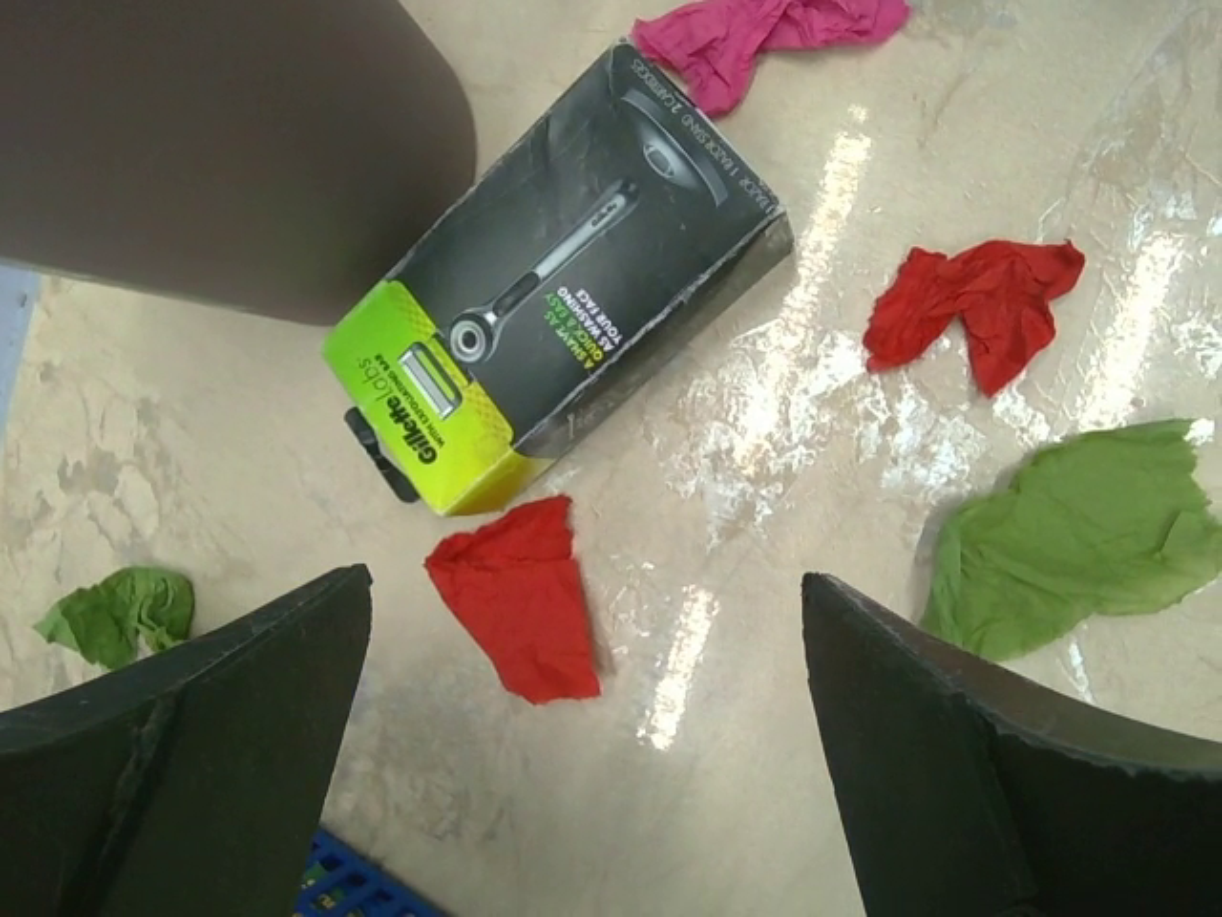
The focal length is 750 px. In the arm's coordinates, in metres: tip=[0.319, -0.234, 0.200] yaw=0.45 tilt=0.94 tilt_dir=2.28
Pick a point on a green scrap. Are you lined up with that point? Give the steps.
Green scrap: pixel (1100, 530)
Spot straight below the gripper: (738, 541)
Error right in the image ~ 0.138 m
Error up in the image ~ 0.007 m
Image right, in the arm's axes = (cos(yaw), sin(yaw)) = (cos(0.45), sin(0.45)) = (0.900, 0.435)
Image up, in the arm's axes = (-sin(yaw), cos(yaw)) = (-0.435, 0.900)
Move = error right * image right + error up * image up = 0.138 * (0.900, 0.435) + 0.007 * (-0.435, 0.900) = (0.121, 0.066) m
New position = tip + move = (0.319, -0.234) + (0.121, 0.066) = (0.440, -0.168) m
Distance to move = sqrt(0.121**2 + 0.066**2) = 0.138 m
Lined up (within 0.02 m)? 0.138 >= 0.02, so no
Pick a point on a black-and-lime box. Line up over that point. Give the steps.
Black-and-lime box: pixel (621, 224)
Spot straight below the gripper: (738, 541)
Error right in the image ~ -0.036 m
Error up in the image ~ 0.124 m
Image right, in the arm's axes = (cos(yaw), sin(yaw)) = (cos(0.45), sin(0.45)) = (0.900, 0.435)
Image up, in the arm's axes = (-sin(yaw), cos(yaw)) = (-0.435, 0.900)
Move = error right * image right + error up * image up = -0.036 * (0.900, 0.435) + 0.124 * (-0.435, 0.900) = (-0.086, 0.096) m
New position = tip + move = (0.319, -0.234) + (-0.086, 0.096) = (0.233, -0.138) m
Distance to move = sqrt((-0.086)**2 + 0.096**2) = 0.129 m
Lined up already (within 0.02 m)? 0.129 >= 0.02, so no
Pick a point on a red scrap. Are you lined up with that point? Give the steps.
Red scrap: pixel (506, 577)
Spot straight below the gripper: (738, 541)
Error right in the image ~ -0.104 m
Error up in the image ~ -0.018 m
Image right, in the arm's axes = (cos(yaw), sin(yaw)) = (cos(0.45), sin(0.45)) = (0.900, 0.435)
Image up, in the arm's axes = (-sin(yaw), cos(yaw)) = (-0.435, 0.900)
Move = error right * image right + error up * image up = -0.104 * (0.900, 0.435) + (-0.018) * (-0.435, 0.900) = (-0.086, -0.061) m
New position = tip + move = (0.319, -0.234) + (-0.086, -0.061) = (0.233, -0.295) m
Distance to move = sqrt((-0.086)**2 + (-0.061)**2) = 0.105 m
Lined up (within 0.02 m)? 0.105 >= 0.02, so no
